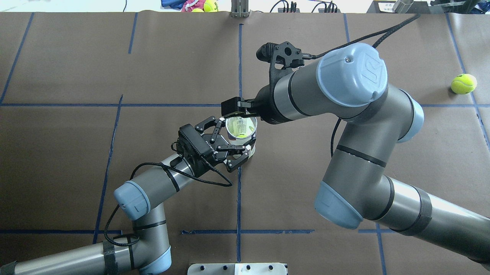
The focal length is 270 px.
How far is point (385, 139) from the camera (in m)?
0.375
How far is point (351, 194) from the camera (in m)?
0.380
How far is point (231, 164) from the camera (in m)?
0.609
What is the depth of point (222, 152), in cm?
62.3
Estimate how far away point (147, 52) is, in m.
0.969
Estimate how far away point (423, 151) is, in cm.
84.7
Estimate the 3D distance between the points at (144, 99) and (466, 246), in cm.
88.7
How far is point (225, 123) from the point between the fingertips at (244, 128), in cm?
5.5
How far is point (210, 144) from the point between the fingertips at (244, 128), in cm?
10.3
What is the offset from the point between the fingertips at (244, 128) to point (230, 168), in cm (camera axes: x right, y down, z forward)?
-3.1, 9.4, -6.8
